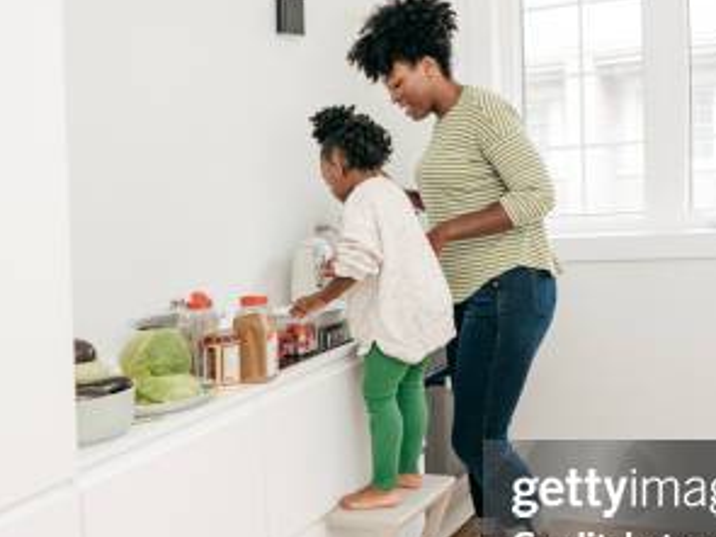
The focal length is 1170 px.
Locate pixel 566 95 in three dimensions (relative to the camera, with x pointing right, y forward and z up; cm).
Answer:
(69, 391, 57)

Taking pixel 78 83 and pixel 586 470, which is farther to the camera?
pixel 586 470

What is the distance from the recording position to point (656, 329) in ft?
12.0

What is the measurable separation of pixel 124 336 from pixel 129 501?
2.89ft

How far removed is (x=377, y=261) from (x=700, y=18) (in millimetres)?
1645

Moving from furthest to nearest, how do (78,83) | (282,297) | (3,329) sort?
1. (282,297)
2. (78,83)
3. (3,329)

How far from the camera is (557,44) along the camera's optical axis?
3919 millimetres

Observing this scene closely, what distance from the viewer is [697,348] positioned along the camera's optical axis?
363 centimetres

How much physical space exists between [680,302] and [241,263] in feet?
4.52

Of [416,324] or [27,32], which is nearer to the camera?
[27,32]

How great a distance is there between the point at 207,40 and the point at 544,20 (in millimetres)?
1300

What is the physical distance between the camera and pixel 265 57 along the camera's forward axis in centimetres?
344

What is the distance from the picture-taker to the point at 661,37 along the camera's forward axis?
12.1 feet

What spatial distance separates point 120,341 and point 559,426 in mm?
1682

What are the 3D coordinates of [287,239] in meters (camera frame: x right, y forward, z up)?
(-0.21, 3.52, 0.09)

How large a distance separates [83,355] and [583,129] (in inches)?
90.3

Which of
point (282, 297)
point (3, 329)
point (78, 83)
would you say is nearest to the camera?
point (3, 329)

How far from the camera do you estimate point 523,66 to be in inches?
157

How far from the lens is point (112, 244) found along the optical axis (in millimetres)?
2756

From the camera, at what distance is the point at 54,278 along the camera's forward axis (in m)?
1.77

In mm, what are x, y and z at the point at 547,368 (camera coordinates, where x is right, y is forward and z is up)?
(625, 3845, -329)

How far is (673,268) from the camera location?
11.9 feet

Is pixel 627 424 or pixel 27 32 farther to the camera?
pixel 627 424
